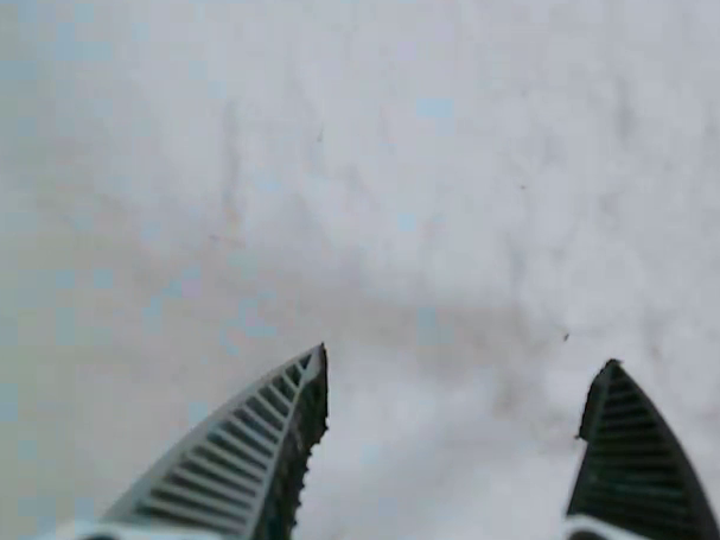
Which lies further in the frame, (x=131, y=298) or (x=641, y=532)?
(x=131, y=298)

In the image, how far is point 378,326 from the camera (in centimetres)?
14.1

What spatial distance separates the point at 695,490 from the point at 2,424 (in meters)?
0.172

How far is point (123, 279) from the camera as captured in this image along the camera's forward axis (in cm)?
14.6

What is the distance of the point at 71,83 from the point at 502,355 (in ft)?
0.432

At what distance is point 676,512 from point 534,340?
0.061 metres

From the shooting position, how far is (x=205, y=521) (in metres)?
0.079

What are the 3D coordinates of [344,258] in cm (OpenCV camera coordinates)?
(-0.4, -0.3, 13.9)

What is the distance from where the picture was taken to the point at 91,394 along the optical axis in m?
0.152

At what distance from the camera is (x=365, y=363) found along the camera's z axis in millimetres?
143

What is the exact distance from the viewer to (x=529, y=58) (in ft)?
0.418

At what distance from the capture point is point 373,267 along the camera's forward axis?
0.455 feet

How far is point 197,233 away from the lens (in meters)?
0.142

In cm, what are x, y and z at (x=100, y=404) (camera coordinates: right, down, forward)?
(-7.3, 3.8, 15.2)

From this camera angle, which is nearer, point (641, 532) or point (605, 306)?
point (641, 532)

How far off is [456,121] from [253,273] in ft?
0.212

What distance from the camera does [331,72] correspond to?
132 mm

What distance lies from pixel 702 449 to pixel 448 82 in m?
0.114

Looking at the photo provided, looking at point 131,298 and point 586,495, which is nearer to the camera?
point 586,495

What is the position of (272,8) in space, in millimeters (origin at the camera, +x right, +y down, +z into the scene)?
(-21, -64, 131)

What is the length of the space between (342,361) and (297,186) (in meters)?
0.048
